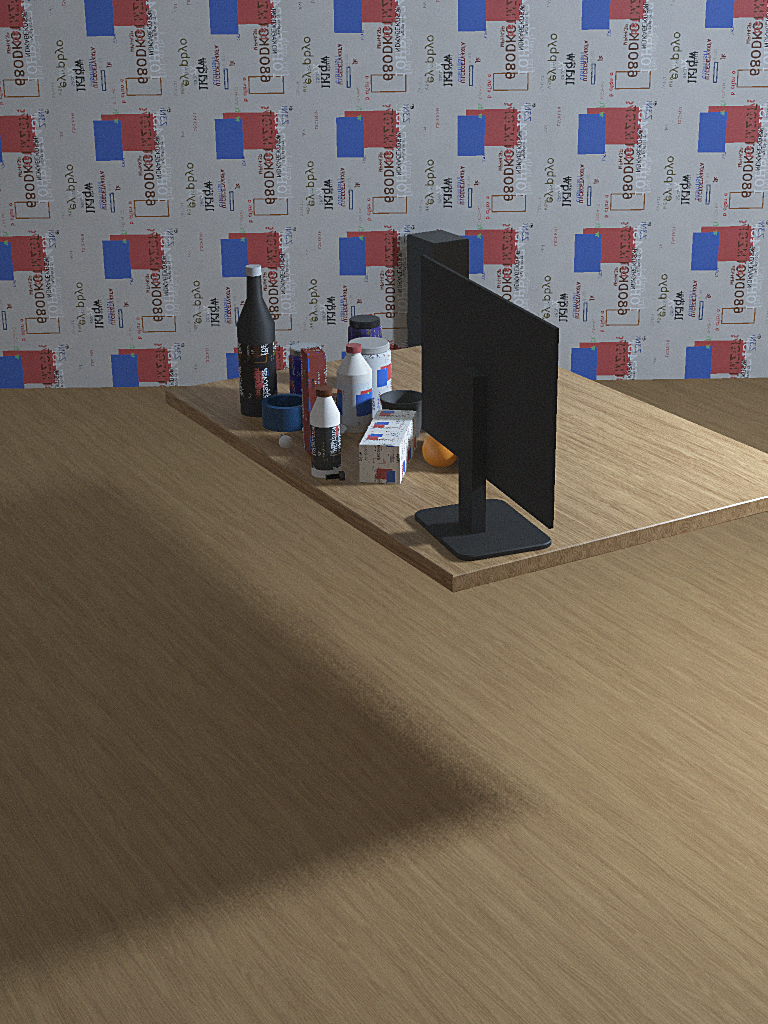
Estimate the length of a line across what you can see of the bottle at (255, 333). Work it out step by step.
Real size ≈ 30.5 cm
Opposite edges: (253, 264), (259, 416)
Apparent size = sqrt((259 - 253)^2 + (416 - 264)^2) = 152 px
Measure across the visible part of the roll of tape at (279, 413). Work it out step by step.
Real size ≈ 7.8 cm
Opposite edges: (262, 413), (301, 413)
Apparent size = 301 - 262 = 39 px
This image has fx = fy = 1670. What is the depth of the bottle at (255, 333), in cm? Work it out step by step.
Distance = focal length * real size / apparent size = 1670 * 30.5 / 152 = 335.1 cm
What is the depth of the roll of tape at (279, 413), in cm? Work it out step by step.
Distance = focal length * real size / apparent size = 1670 * 7.8 / 39 = 334.0 cm
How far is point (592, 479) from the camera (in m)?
3.011
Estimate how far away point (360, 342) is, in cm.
331.8
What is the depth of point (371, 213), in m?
5.503
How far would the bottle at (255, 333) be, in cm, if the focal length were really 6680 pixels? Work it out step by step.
Distance = focal length * real size / apparent size = 6680 * 30.5 / 152 = 1340.4 cm
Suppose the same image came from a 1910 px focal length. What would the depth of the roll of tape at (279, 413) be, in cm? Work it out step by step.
Distance = focal length * real size / apparent size = 1910 * 7.8 / 39 = 382.0 cm
